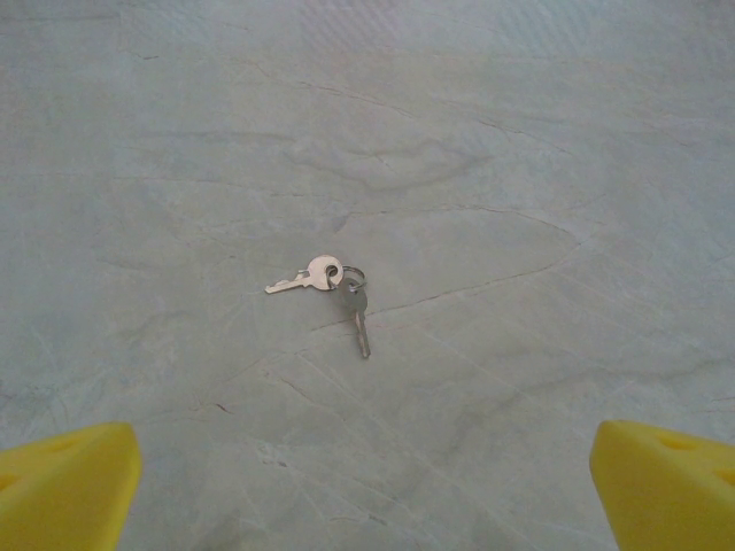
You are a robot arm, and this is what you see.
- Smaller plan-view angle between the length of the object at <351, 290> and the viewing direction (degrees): 20 deg
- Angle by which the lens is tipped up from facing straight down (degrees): 36 deg
